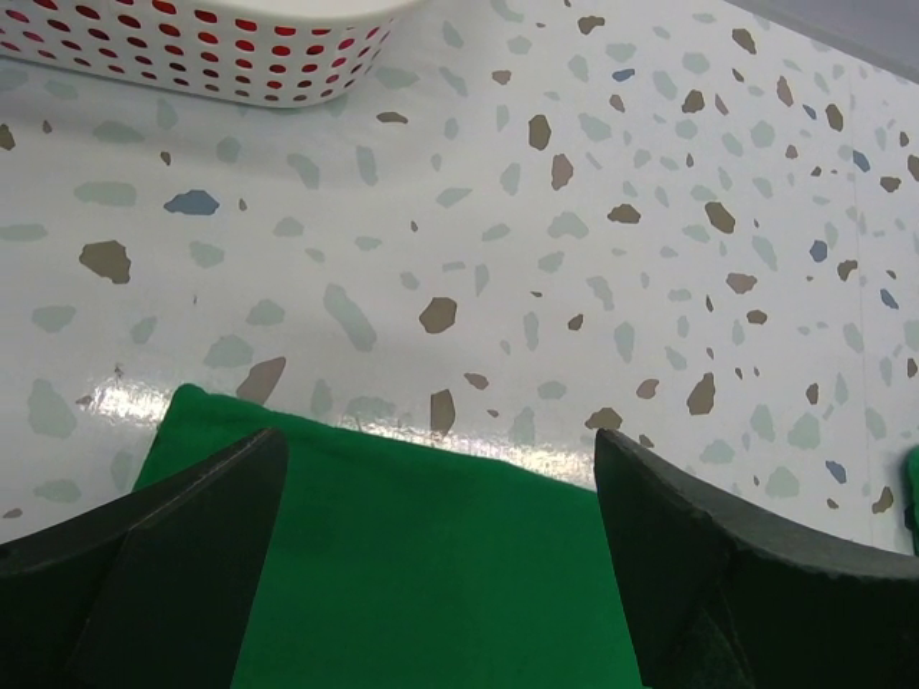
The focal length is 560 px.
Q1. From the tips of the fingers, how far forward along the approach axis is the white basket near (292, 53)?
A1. around 0.124 m

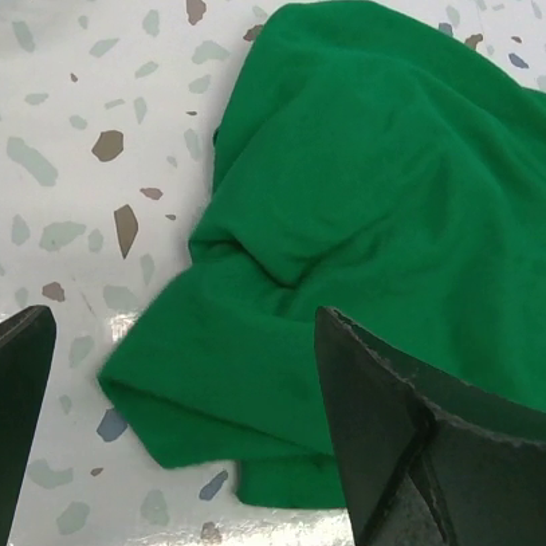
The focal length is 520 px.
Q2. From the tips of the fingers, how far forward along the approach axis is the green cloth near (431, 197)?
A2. around 0.124 m

